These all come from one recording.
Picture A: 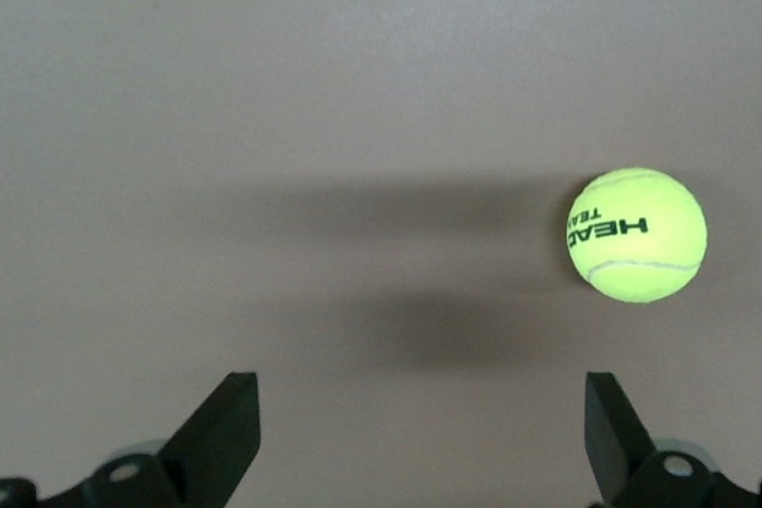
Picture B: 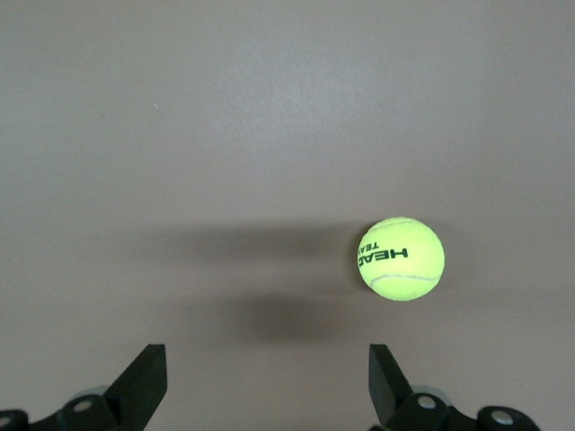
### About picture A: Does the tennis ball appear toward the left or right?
right

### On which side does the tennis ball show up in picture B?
right

